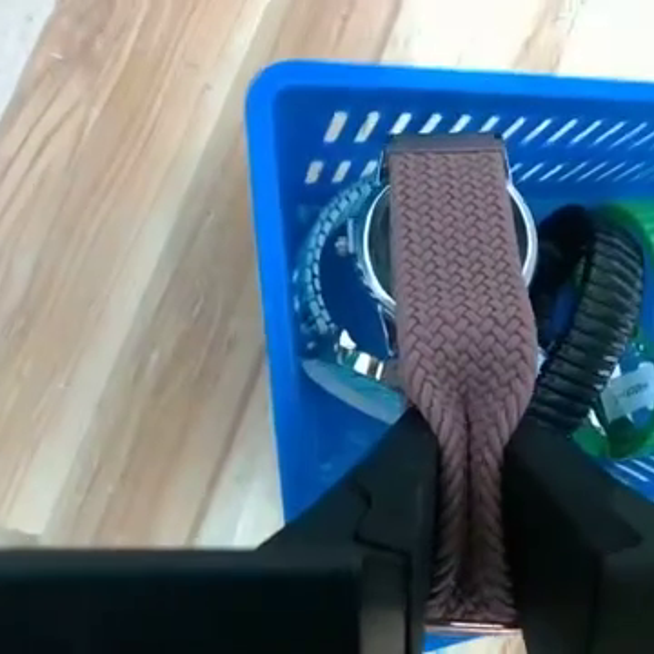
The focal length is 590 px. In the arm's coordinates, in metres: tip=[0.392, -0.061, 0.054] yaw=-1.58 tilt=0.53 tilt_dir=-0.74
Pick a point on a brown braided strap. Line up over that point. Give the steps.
Brown braided strap: pixel (453, 293)
Where the gripper would land: (361, 400)
Offset right in the picture ~ -0.009 m, after correcting for the viewing angle (in raw pixels, the point is right of the landing spot)
Offset up in the picture ~ 0.024 m
Picture right, in the arm's axes = (cos(yaw), sin(yaw)) = (cos(-1.58), sin(-1.58)) = (-0.009, -1.000)
Picture up, in the arm's axes = (-sin(yaw), cos(yaw)) = (1.000, -0.009)
Move = offset right * picture right + offset up * picture up = -0.009 * (-0.009, -1.000) + 0.024 * (1.000, -0.009) = (0.024, 0.009) m
Target = tip + move = (0.392, -0.061) + (0.024, 0.009) = (0.416, -0.052) m
Length of the move = sqrt(0.024**2 + 0.009**2) = 0.026 m
Already lined up (within 0.02 m)? 0.026 >= 0.02, so no
